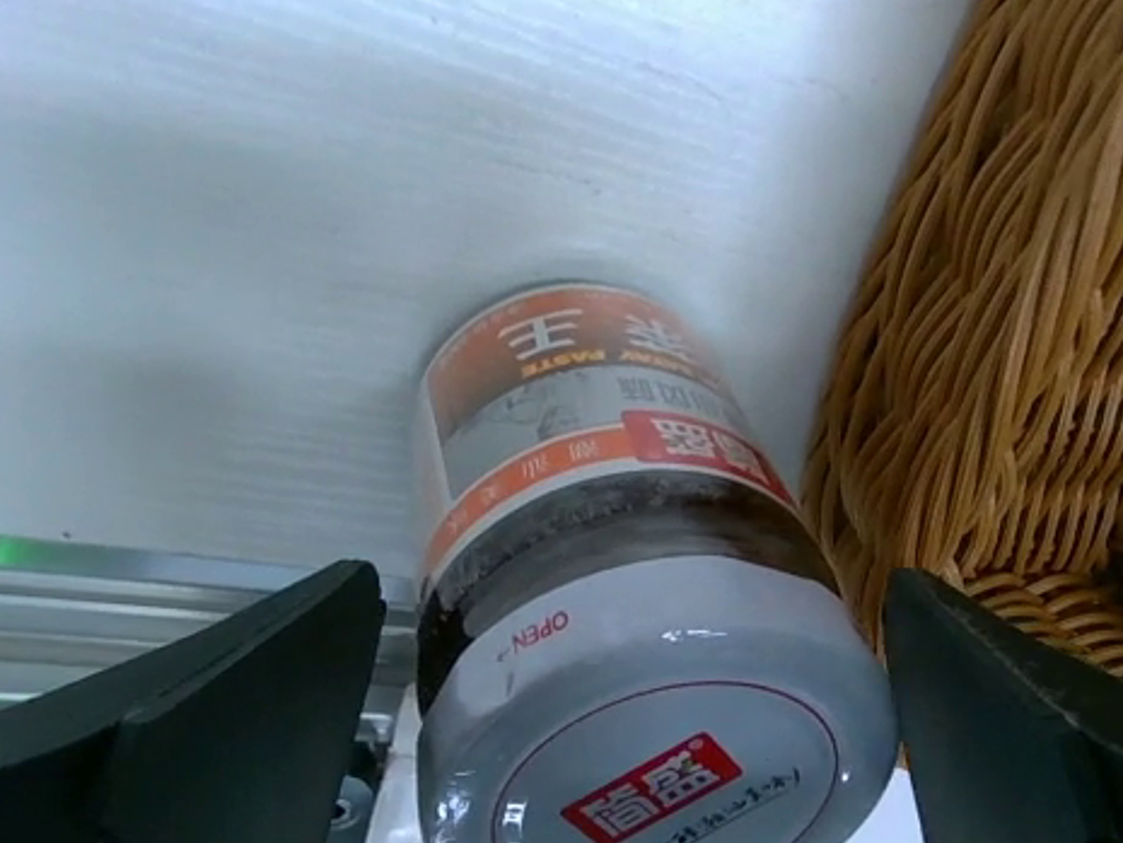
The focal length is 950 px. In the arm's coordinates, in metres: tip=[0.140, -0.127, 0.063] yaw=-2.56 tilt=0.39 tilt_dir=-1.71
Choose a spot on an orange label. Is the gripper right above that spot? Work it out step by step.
Orange label: pixel (554, 346)
Spot straight below the gripper: (626, 586)
Gap right in the picture ≈ -0.005 m
Gap up in the picture ≈ 0.029 m
Picture right, in the arm's axes = (cos(yaw), sin(yaw)) = (cos(-2.56), sin(-2.56)) = (-0.836, -0.549)
Picture up, in the arm's axes = (-sin(yaw), cos(yaw)) = (0.549, -0.836)
Move = gap right × picture right + gap up × picture up = -0.005 × (-0.836, -0.549) + 0.029 × (0.549, -0.836) = (0.020, -0.021) m
Target = tip + move = (0.140, -0.127) + (0.020, -0.021) = (0.160, -0.148) m
Length of the move = √(0.020² + (-0.021)²) = 0.029 m
Lined up (within 0.02 m)? 0.029 ≥ 0.02, so no
